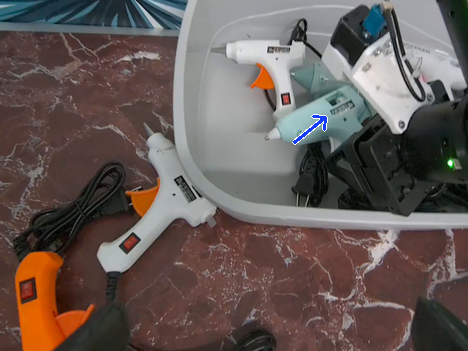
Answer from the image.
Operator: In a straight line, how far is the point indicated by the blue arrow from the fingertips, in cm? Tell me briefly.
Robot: Around 24.9 cm, I'd say.
